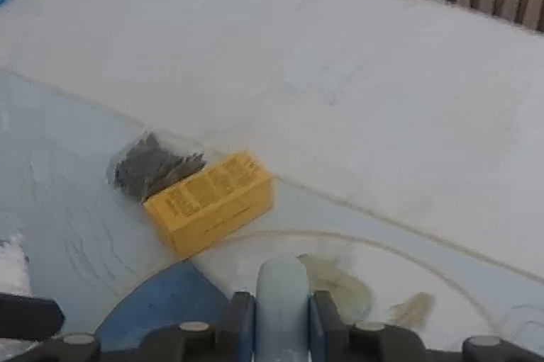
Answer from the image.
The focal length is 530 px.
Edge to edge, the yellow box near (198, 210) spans 1.6 in.
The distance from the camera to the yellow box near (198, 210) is 12.0 in.
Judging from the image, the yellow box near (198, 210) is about 3.0 in long.
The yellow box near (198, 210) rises 1.3 in from the tabletop.
